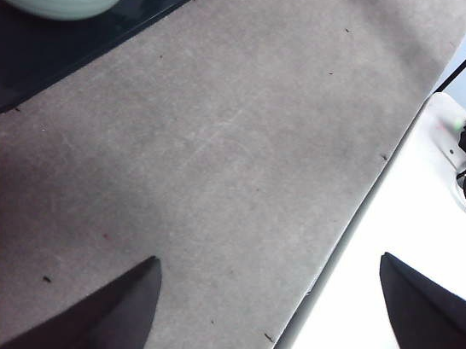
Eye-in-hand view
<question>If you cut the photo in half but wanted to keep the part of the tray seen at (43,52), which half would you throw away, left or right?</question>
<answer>right</answer>
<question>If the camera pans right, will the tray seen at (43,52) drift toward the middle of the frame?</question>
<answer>no</answer>
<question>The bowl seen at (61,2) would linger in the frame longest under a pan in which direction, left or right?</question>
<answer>left</answer>
